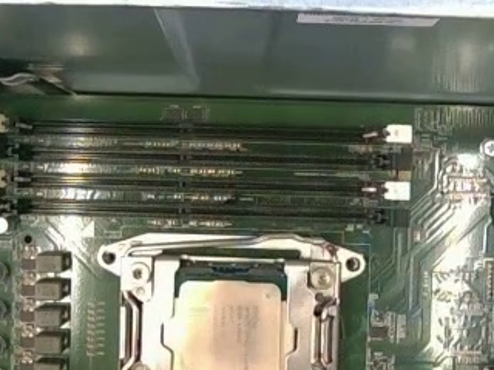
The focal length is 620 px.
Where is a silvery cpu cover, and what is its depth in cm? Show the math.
Pixel: (326, 336)
Endpoints: (119, 330), (337, 336)
Span in the image = √((337 − 119)² + (336 − 330)²) = 218 px
Physical span ≈ 8.2 cm
Depth = focal length × physical span / span in the image = 620 × 8.2 / 218 = 23.3 cm
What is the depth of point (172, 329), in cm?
23.1
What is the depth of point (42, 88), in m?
0.233
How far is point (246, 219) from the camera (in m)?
0.236
